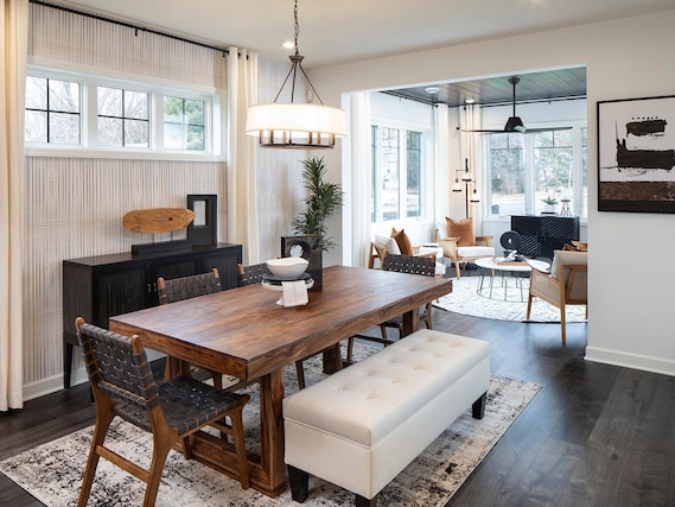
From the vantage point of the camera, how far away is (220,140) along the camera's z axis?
196 inches

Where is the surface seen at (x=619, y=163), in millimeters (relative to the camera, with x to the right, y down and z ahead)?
(2191, -700, 4226)

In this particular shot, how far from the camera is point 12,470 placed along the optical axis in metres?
2.67

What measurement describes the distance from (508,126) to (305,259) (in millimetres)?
5006

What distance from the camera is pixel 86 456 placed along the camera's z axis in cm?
283

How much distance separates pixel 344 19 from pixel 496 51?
1.46m

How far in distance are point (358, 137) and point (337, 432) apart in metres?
4.59

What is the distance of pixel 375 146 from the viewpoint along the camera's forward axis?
796cm

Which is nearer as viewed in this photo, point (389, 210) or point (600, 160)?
point (600, 160)

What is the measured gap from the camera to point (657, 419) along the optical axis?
3.34 m

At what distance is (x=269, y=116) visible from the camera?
2906 mm

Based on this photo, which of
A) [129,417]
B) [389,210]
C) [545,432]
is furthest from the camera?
[389,210]

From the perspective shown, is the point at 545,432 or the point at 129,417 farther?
the point at 545,432

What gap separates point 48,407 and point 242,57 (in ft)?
11.0

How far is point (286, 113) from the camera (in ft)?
9.50

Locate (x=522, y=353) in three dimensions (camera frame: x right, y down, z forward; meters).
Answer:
(1.58, 0.85, 4.64)

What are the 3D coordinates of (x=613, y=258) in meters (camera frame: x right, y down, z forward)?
(2.20, 0.04, 4.34)

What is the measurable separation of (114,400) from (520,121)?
21.2 feet

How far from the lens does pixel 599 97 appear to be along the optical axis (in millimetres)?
4281

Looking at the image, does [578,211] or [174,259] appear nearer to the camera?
[174,259]

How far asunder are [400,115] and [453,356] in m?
5.94

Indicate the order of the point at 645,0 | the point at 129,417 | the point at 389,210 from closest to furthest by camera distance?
the point at 129,417 < the point at 645,0 < the point at 389,210

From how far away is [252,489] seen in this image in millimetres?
2533
